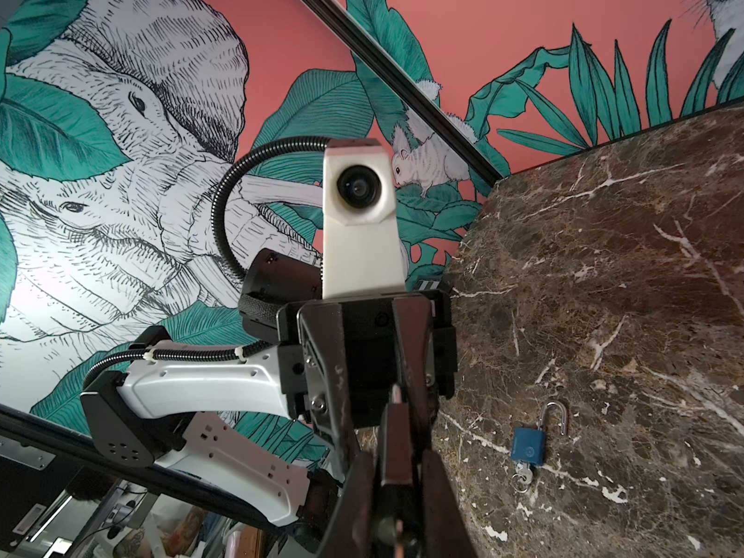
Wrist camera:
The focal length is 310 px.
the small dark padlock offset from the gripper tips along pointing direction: 18.4cm
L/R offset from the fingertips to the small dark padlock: right by 15.9cm
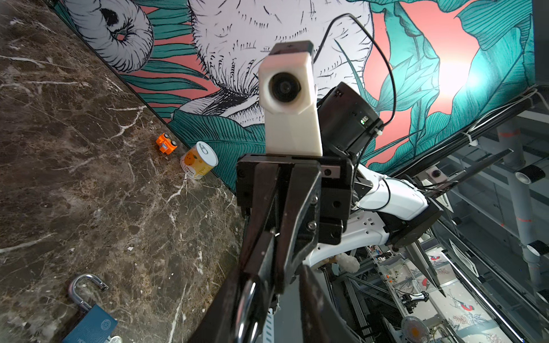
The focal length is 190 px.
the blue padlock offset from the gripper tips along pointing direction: 5.4cm
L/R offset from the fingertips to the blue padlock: left by 19.0cm
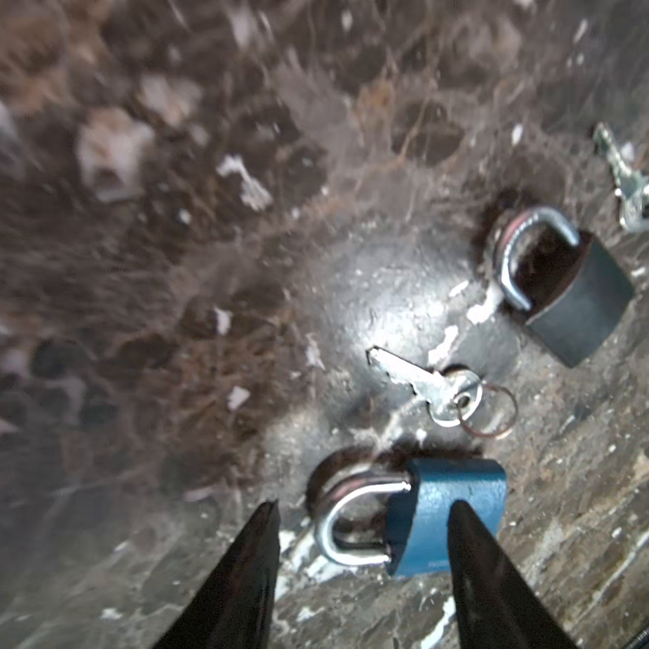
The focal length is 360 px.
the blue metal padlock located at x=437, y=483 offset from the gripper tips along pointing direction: 1.7cm
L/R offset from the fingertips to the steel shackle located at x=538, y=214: right by 5.0cm
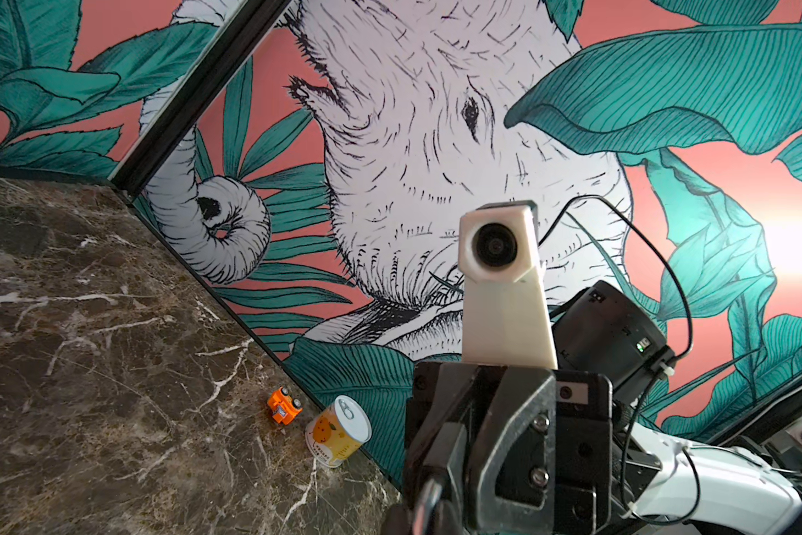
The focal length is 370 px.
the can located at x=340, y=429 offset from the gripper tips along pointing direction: 33.4cm
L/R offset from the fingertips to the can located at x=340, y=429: left by 10.5cm
